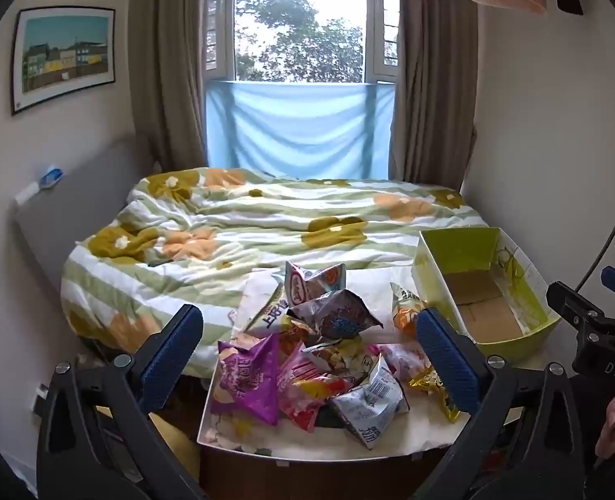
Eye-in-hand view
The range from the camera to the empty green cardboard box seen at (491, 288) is 0.582 m.
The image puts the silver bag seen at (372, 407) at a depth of 0.315 m.
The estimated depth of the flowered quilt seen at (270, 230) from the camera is 1.211 m.
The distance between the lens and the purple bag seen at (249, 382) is 0.362 m.
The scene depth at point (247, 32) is 1.150 m.
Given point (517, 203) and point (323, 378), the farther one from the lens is point (517, 203).
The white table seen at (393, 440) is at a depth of 0.332 m.
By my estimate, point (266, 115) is 1.568 m from the camera.
